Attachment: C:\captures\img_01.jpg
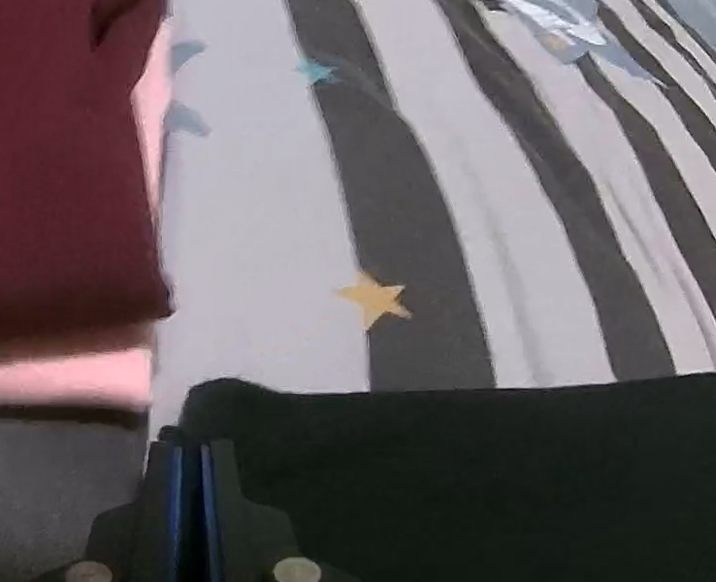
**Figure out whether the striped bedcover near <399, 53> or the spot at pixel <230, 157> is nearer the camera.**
The spot at pixel <230, 157>

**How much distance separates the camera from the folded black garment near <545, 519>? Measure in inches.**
5.7 in

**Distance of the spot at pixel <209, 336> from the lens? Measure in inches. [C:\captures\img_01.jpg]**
6.2 in

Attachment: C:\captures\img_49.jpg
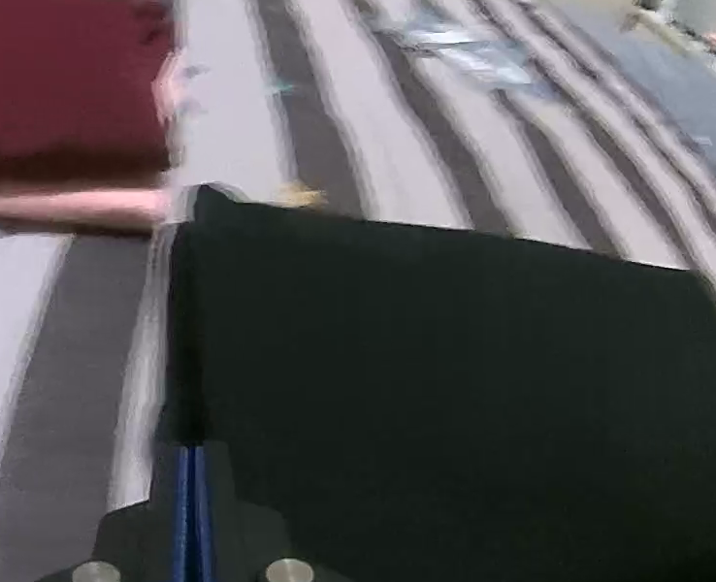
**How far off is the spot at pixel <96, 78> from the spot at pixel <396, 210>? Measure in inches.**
6.4 in

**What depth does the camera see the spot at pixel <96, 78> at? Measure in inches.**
9.1 in

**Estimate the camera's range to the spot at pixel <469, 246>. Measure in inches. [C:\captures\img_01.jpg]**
8.5 in

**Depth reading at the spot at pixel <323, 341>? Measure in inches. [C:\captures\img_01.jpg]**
6.7 in

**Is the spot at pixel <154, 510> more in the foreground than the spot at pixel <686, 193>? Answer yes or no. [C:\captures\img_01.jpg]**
Yes

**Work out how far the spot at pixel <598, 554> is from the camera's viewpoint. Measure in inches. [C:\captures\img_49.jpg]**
6.1 in

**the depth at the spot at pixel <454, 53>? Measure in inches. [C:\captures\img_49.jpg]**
21.0 in

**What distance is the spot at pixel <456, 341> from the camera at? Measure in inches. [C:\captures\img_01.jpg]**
7.3 in

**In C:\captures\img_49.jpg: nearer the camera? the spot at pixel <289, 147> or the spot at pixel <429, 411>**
The spot at pixel <429, 411>

